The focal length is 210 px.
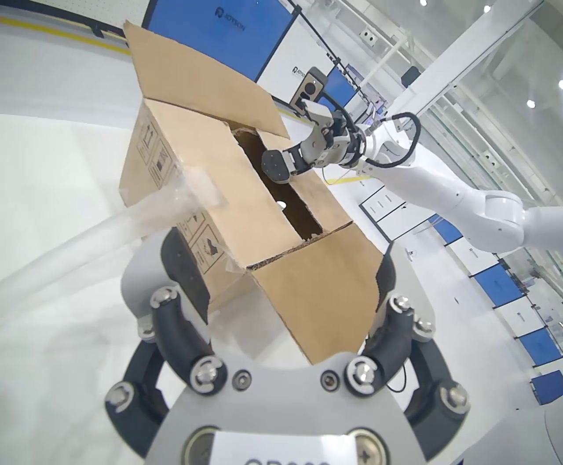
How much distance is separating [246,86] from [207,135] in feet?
0.71

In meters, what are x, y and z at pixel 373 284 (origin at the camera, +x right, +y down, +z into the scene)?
(0.132, 0.078, 0.317)

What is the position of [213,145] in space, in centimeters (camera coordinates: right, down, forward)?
(-9.2, -11.0, 26.1)

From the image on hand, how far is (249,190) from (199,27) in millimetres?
2512

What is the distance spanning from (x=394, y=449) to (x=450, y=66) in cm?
567.0

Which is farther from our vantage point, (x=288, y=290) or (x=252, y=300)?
(x=252, y=300)

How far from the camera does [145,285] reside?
8.3 centimetres

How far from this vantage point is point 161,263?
0.09 m

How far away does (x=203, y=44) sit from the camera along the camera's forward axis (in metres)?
1.95

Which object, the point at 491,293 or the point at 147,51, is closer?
the point at 147,51

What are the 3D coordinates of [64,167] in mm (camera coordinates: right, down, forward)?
(-322, -94, 284)

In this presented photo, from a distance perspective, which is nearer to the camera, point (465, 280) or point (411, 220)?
point (411, 220)

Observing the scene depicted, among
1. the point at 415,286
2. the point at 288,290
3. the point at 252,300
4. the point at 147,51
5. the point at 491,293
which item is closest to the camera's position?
the point at 415,286

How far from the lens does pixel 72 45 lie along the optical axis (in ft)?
4.03

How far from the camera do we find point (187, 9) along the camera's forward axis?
1.63 meters

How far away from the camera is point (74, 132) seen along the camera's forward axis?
1.053ft

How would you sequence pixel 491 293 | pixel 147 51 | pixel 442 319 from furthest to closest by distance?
pixel 491 293 → pixel 442 319 → pixel 147 51

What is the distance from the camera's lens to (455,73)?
3.60 metres

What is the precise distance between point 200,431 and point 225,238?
0.15 metres

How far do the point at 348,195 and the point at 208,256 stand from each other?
327.8 cm

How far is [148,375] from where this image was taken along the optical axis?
0.239 feet

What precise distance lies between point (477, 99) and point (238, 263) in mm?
6971

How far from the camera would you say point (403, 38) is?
178.02 inches
